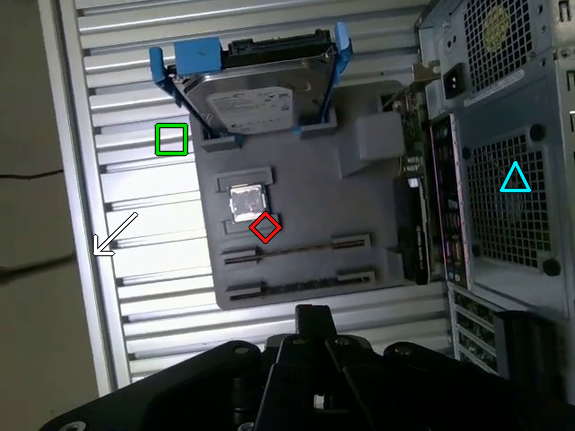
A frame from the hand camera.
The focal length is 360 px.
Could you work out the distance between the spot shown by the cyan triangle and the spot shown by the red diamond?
21.3 cm.
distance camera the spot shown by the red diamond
35.1 cm.
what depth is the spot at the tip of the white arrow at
36.9 cm.
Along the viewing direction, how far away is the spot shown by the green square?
36.2 cm.
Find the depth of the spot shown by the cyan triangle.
23.6 cm.
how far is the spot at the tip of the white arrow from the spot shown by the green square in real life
14.4 cm.
